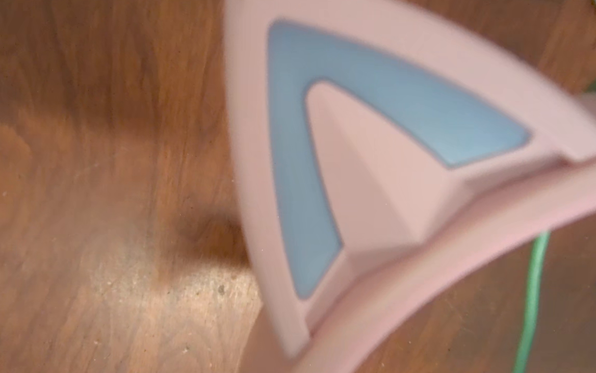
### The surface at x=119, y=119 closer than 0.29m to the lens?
Yes.

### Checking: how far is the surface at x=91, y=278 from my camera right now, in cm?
14.1cm.

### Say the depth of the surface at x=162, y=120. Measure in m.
0.135m.

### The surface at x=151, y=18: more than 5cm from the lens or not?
Yes.

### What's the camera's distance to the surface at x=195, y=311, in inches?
6.6in.

